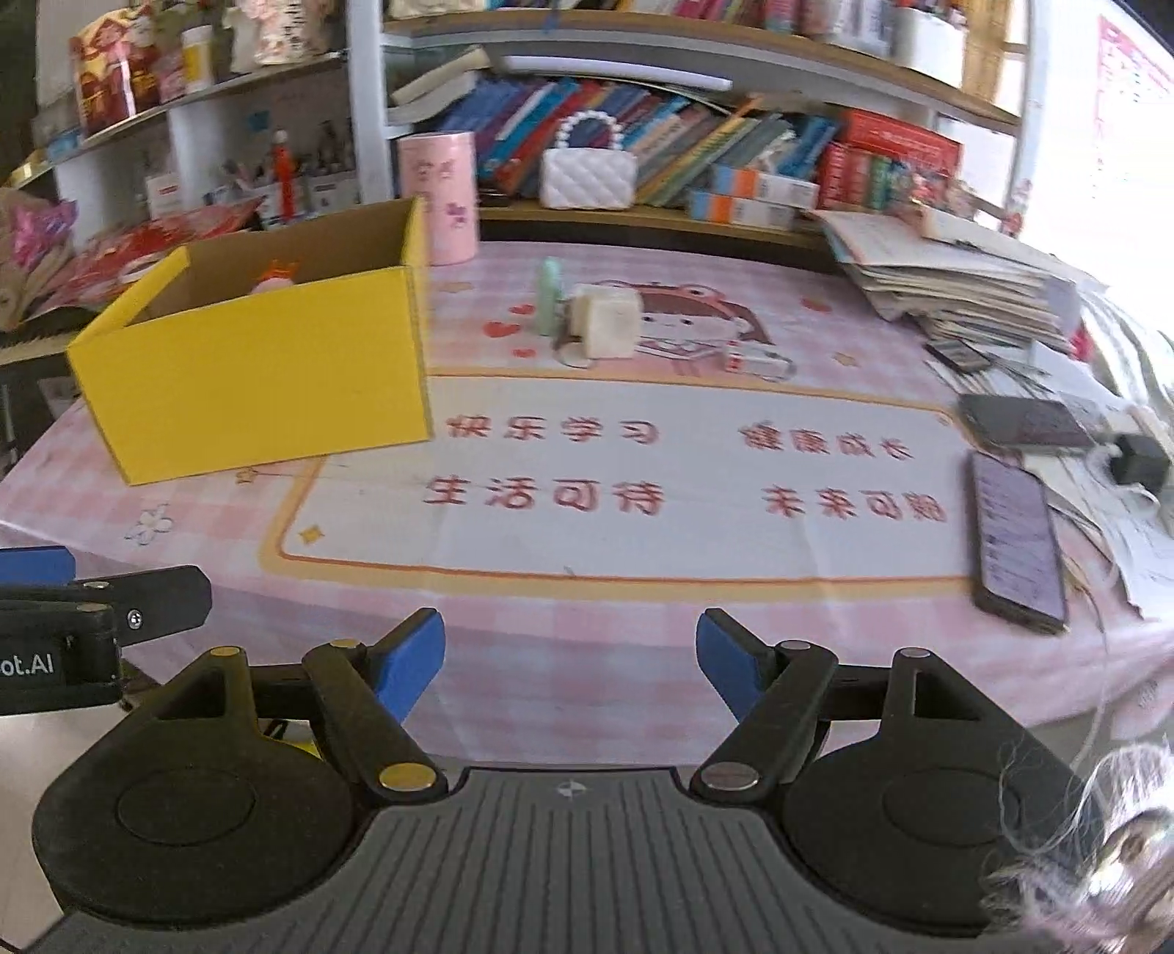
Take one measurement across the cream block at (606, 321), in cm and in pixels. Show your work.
Real size ≈ 5.8 cm
Opposite edges: (606, 286), (606, 359)
Apparent size = 359 - 286 = 73 px
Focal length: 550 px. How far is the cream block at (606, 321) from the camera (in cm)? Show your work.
Distance from the camera = focal length × real size / apparent size = 550 × 5.8 / 73 = 43.7 cm
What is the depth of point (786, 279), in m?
0.618
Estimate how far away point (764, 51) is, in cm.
55.5
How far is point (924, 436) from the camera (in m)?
0.370
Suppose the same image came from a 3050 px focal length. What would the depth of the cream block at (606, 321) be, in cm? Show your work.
Distance from the camera = focal length × real size / apparent size = 3050 × 5.8 / 73 = 242.3 cm
